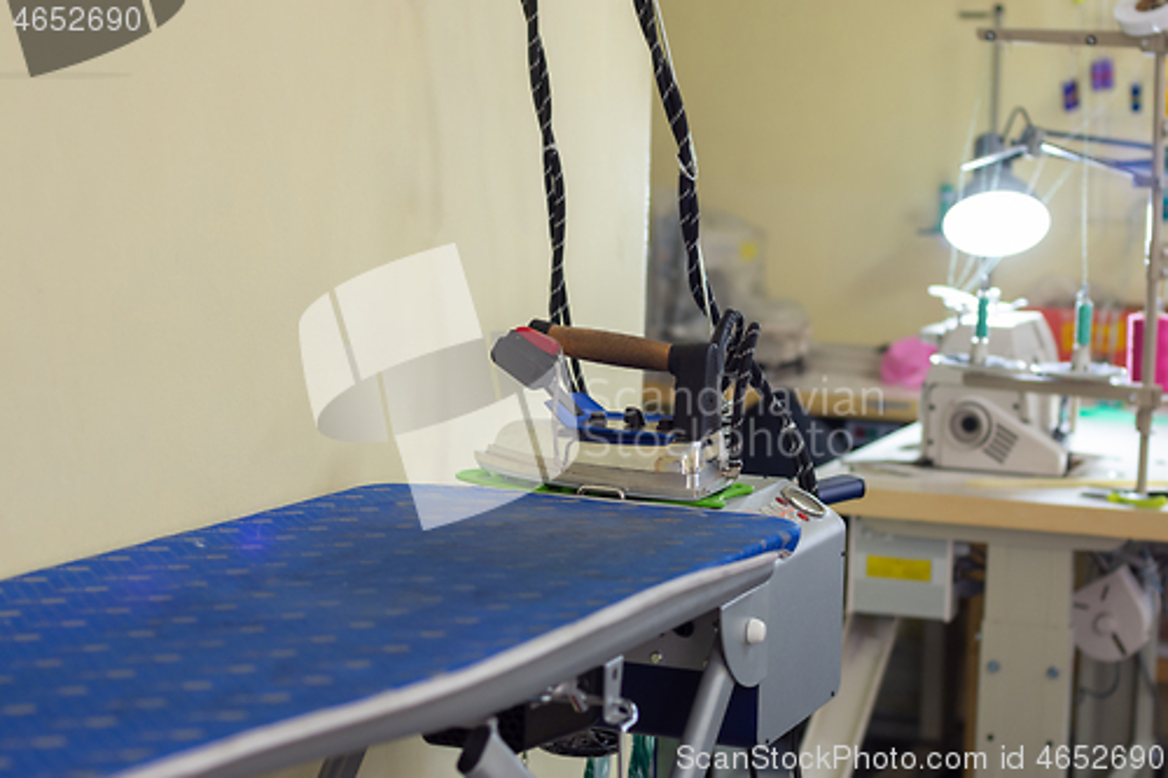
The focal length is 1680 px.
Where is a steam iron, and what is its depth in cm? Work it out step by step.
Pixel: (617, 435)
Opposite edges: (491, 358), (732, 438)
Size in the image = √((732 - 491)² + (438 - 358)²) = 254 px
Actual size ≈ 24.5 cm
Distance = focal length × actual size / size in the image = 1680 × 24.5 / 254 = 162.0 cm
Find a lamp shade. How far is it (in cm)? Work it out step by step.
Pixel: (996, 211)
Opposite edges: (993, 255), (998, 136)
Size in the image = √((998 - 993)² + (255 - 136)²) = 119 px
Actual size ≈ 17.5 cm
Distance = focal length × actual size / size in the image = 1680 × 17.5 / 119 = 247.1 cm
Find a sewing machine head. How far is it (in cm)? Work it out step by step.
Pixel: (989, 421)
Opposite edges: (921, 391), (1066, 454)
Size in the image = √((1066 - 921)² + (454 - 391)²) = 158 px
Actual size ≈ 25.4 cm
Distance = focal length × actual size / size in the image = 1680 × 25.4 / 158 = 270.1 cm
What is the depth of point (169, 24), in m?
1.463
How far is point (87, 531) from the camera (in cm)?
142.5
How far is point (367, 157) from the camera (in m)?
1.684
